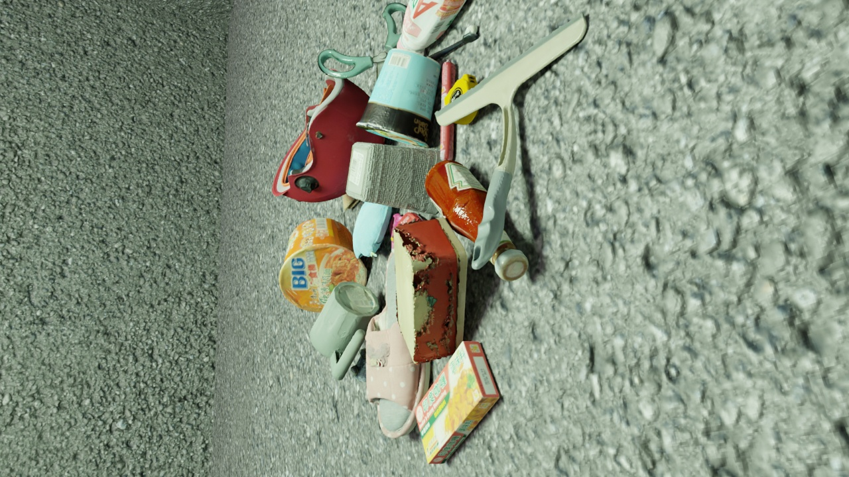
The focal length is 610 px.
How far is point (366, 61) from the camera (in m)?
0.982
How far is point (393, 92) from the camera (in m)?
0.826
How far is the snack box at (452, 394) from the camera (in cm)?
73.6
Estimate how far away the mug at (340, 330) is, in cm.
97.1
